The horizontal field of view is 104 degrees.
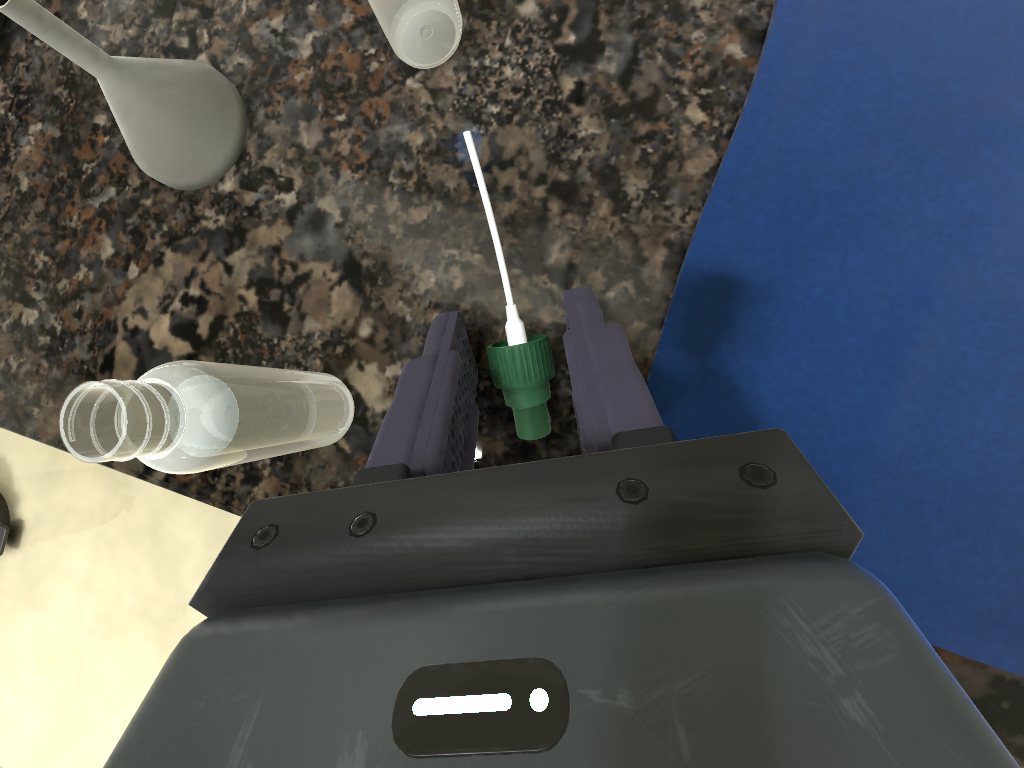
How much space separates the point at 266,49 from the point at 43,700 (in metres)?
2.059

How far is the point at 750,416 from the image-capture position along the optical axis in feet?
0.478

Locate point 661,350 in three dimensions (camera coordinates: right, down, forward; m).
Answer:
(0.055, -0.012, 0.149)

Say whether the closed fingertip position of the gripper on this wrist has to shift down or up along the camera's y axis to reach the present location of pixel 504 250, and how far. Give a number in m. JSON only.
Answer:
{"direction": "up", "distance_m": 0.035}

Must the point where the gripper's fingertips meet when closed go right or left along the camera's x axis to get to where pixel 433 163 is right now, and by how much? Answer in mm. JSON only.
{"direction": "left", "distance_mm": 35}

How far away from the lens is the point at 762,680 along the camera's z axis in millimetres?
40

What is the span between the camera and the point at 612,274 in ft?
0.517

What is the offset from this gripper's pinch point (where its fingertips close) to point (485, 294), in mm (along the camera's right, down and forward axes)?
(-13, -17, 12)

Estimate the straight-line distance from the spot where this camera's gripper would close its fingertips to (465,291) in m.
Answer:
0.031

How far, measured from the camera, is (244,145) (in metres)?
0.181

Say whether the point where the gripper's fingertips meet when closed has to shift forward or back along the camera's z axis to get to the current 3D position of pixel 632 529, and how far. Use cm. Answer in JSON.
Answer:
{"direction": "back", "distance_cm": 9.7}

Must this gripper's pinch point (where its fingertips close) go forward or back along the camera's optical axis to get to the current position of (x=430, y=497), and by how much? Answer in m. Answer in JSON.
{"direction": "back", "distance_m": 0.085}

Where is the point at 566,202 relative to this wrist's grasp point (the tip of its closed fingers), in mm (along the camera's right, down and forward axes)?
(20, -53, 9)

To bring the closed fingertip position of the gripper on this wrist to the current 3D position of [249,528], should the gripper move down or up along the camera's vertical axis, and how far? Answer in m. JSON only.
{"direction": "down", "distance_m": 0.044}

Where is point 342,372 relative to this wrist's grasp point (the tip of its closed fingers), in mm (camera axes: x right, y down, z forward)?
(-74, 14, 19)

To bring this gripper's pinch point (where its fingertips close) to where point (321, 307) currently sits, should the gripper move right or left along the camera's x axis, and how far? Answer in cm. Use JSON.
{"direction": "left", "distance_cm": 8.4}

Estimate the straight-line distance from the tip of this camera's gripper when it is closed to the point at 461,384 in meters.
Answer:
0.035

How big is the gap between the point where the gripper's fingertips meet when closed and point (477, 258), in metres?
0.038

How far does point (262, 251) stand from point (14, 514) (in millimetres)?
1907

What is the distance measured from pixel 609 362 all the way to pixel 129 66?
211 millimetres
